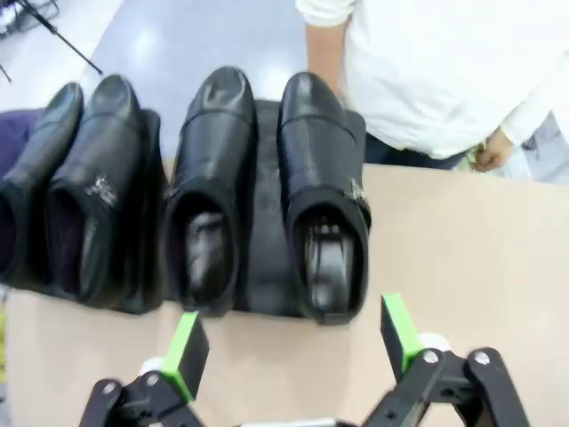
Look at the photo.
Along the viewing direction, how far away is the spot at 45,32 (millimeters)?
About 1798 mm from the camera.
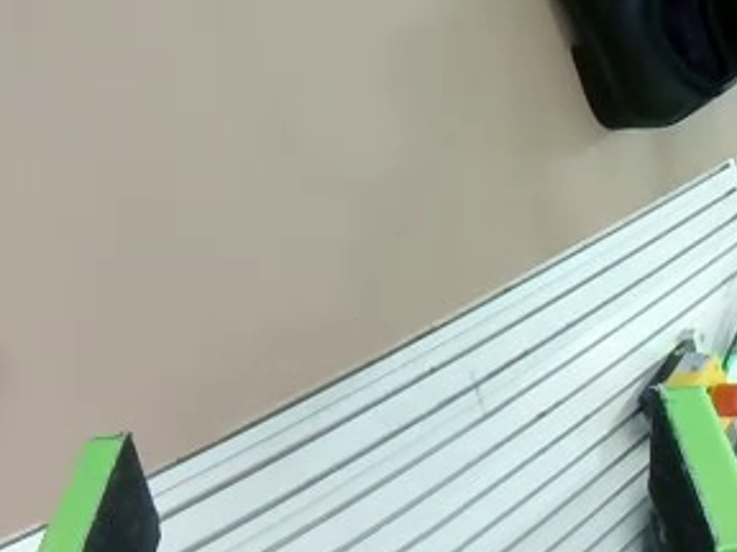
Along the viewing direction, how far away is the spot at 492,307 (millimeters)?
About 785 mm from the camera.
